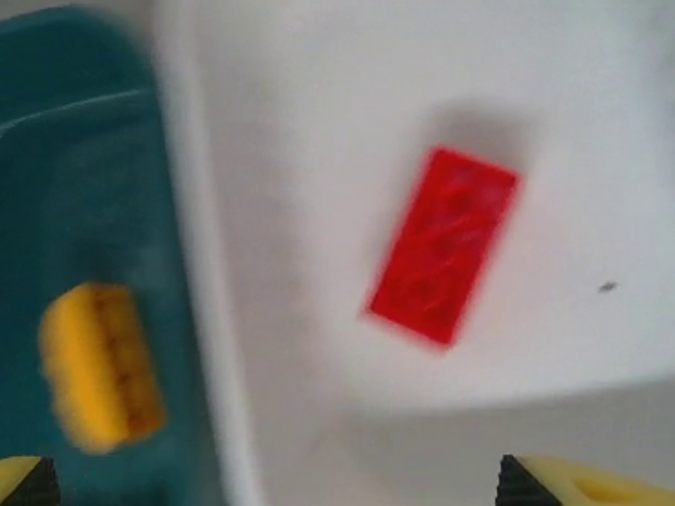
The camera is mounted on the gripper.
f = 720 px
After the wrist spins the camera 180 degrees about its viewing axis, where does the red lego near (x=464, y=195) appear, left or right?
left
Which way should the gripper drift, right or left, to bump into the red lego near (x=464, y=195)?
right
